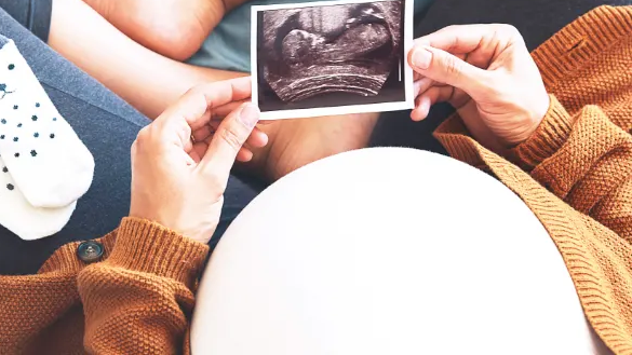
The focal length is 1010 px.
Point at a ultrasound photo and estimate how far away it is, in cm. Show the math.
Position in the image: (332, 57)
Endpoints: (252, 67), (408, 48)
Size in pixels = sqrt((408 - 252)**2 + (67 - 48)**2) = 157 px
True size ~ 9.5 cm
Distance = focal length * true size / size in pixels = 1010 * 9.5 / 157 = 61.1 cm
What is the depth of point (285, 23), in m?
0.61
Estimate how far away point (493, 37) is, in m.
0.60
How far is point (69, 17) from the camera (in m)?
0.70
